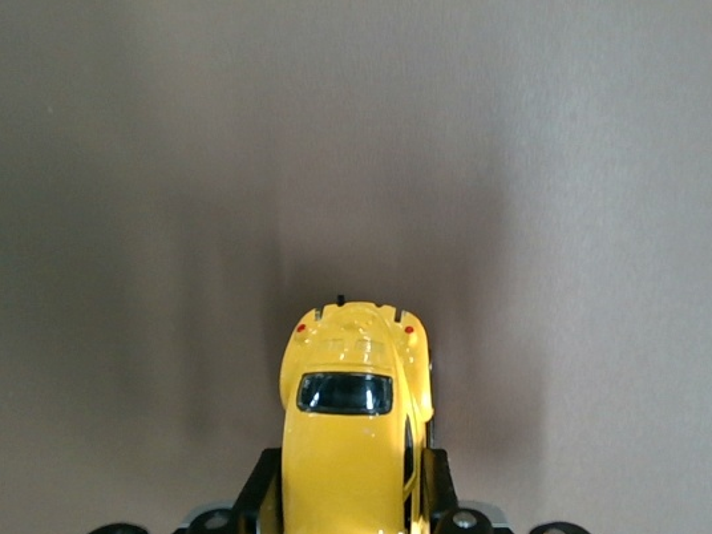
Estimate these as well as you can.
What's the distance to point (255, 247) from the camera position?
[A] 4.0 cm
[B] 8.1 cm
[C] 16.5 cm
[C]
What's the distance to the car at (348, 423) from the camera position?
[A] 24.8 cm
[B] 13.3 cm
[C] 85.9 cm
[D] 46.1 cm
[B]
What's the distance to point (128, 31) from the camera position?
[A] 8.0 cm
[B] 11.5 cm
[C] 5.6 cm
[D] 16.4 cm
[D]
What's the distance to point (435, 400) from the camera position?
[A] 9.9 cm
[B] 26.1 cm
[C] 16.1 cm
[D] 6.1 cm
[C]
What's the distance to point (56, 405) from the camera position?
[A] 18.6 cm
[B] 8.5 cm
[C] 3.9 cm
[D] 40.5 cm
[A]
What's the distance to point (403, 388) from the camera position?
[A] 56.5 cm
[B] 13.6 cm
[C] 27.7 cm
[B]
